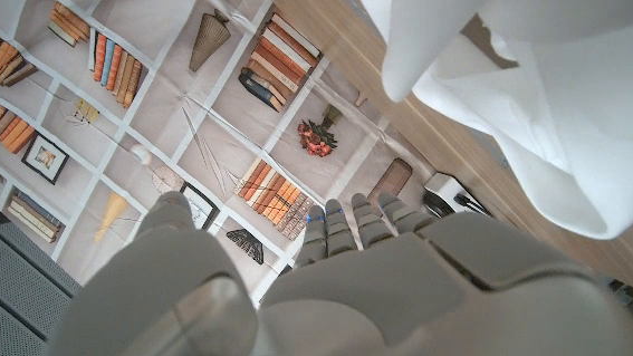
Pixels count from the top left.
**What's the camera's distance to the spot at <298, 44>?
A) 578 millimeters B) 1143 millimeters C) 2261 millimeters D) 4473 millimeters**
A) 578 millimeters

**distance camera the spot at <347, 130>
A) 370 millimeters B) 591 millimeters C) 945 millimeters D) 231 millimeters**
B) 591 millimeters

**Camera-to-spot at <433, 199> range?
A) 412 millimeters B) 586 millimeters C) 204 millimeters D) 290 millimeters**
B) 586 millimeters

